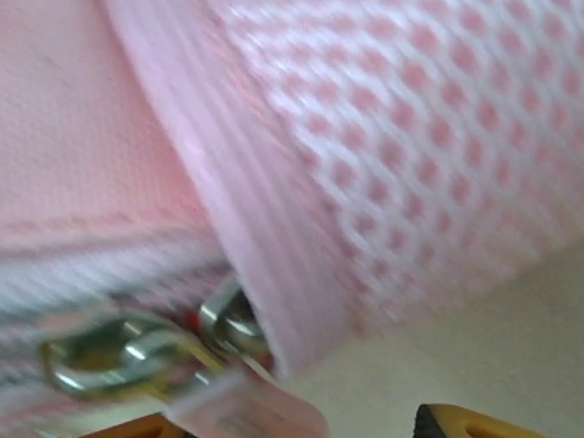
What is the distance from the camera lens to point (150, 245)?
0.224 ft

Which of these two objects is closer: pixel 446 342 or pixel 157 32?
pixel 157 32

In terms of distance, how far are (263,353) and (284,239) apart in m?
0.016

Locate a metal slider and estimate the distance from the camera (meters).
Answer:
[119, 354], 0.069 meters

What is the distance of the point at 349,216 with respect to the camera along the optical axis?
70 millimetres

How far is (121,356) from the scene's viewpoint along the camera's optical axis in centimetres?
7.0

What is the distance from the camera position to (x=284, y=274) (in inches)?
2.68

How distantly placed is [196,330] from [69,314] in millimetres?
16

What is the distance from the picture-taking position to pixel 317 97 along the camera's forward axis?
6.8 cm

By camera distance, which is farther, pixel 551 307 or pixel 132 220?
pixel 551 307

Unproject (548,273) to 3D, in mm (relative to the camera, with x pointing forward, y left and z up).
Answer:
(170, -82, -17)

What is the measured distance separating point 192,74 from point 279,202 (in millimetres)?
19

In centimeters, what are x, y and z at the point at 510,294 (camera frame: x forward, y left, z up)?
(17.3, -7.1, -2.4)

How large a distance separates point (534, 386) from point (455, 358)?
0.97 inches

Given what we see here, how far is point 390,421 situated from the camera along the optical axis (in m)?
0.173

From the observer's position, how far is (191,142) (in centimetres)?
6.6

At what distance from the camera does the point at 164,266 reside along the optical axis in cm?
6.9
